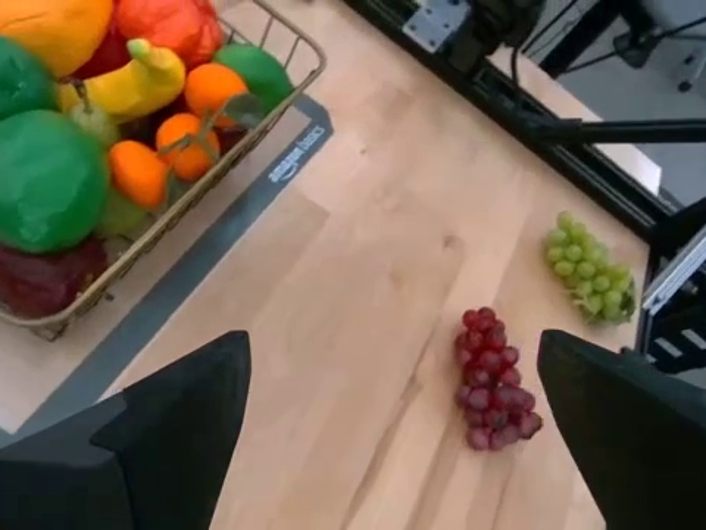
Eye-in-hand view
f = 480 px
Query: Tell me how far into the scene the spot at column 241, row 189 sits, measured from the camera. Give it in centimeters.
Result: About 43.0 centimeters.
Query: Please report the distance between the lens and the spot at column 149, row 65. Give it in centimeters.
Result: Looks like 27.9 centimeters.
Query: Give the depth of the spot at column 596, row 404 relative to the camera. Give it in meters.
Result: The depth is 0.085 meters.
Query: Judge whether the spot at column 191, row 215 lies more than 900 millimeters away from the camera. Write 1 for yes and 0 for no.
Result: 0
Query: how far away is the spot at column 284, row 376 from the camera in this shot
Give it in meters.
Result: 0.374 meters, roughly.
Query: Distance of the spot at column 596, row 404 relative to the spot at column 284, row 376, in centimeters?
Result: ~31.2 centimeters
